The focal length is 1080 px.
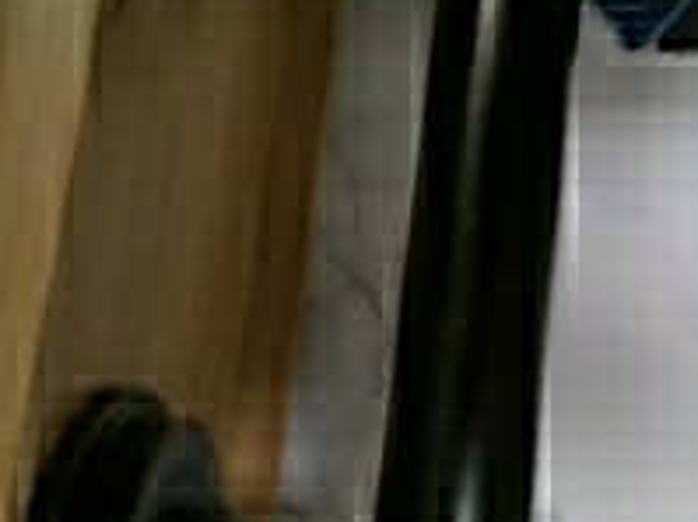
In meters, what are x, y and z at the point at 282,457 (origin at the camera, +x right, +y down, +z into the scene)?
(-0.015, 0.043, 0.239)

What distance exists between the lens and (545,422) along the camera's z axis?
0.778 ft

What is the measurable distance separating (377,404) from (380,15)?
92mm

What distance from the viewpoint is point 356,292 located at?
0.806 ft

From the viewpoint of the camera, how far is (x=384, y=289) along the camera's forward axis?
0.245 m

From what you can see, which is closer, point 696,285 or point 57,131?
point 57,131

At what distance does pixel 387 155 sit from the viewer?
0.252 meters

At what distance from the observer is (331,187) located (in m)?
0.252

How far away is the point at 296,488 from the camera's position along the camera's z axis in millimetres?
237

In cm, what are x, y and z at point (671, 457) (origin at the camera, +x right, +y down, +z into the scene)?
(7.1, 4.3, 23.1)

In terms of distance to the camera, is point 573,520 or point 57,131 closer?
point 57,131

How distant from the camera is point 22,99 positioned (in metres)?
0.120

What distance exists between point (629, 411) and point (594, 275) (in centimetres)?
3.2

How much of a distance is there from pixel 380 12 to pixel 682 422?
0.118 metres

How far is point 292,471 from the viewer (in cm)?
23.8

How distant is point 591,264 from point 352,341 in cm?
5.7

